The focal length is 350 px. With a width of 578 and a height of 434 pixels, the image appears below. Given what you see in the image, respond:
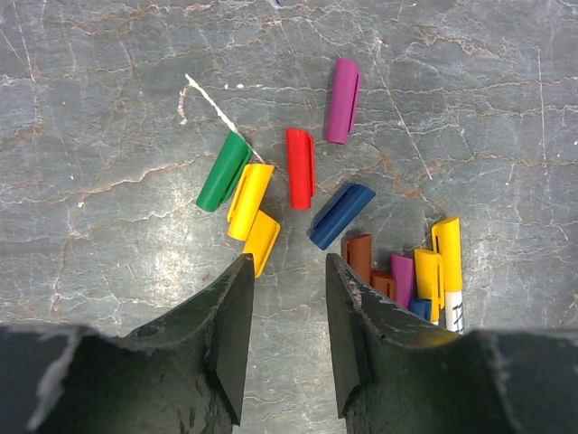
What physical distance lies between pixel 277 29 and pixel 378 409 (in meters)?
0.178

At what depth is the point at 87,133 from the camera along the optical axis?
0.586 ft

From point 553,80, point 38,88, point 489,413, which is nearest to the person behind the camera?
point 489,413

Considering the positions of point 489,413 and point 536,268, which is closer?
point 489,413

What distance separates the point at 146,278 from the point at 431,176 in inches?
6.60

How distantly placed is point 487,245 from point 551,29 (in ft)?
0.412

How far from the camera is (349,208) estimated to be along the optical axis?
0.610 ft

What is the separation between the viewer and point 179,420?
2.32 inches

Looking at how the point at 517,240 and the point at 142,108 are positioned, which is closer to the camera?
the point at 142,108

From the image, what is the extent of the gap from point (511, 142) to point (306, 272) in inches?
5.50

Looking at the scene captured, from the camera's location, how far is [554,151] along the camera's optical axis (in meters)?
0.204

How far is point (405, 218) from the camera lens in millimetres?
201

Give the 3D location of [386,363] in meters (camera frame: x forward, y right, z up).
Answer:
(0.052, 0.014, -0.022)

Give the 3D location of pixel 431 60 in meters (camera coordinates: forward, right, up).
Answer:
(0.191, 0.075, 0.085)

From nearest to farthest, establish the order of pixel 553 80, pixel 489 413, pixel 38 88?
pixel 489 413
pixel 38 88
pixel 553 80

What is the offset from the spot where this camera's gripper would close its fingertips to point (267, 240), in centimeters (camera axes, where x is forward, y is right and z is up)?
(3.7, -1.2, 0.6)

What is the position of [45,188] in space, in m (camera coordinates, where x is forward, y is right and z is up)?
(0.180, -0.129, 0.014)

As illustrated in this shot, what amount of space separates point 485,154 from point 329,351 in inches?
5.72

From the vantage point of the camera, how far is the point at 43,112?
6.91 inches

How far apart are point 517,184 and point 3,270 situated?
28.9 cm

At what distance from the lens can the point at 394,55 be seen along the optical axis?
0.189 m

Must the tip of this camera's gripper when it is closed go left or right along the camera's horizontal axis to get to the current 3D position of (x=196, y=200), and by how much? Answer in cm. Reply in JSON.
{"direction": "left", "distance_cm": 5.0}

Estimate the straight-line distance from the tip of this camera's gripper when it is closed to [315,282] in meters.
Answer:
0.056

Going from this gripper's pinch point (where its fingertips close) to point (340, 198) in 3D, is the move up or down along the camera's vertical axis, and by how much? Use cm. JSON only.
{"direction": "up", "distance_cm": 2.9}

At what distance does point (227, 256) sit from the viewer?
0.194 metres

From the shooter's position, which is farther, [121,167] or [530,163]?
[530,163]

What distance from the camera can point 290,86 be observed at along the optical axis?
0.608 ft
